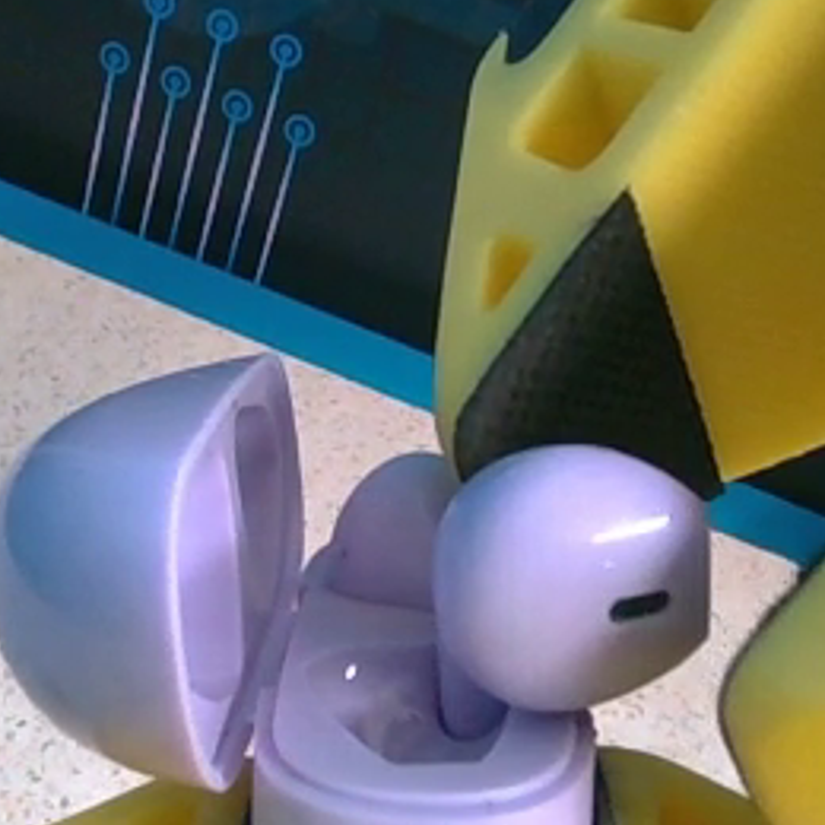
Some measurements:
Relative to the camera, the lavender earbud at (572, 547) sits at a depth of 7 centimeters.
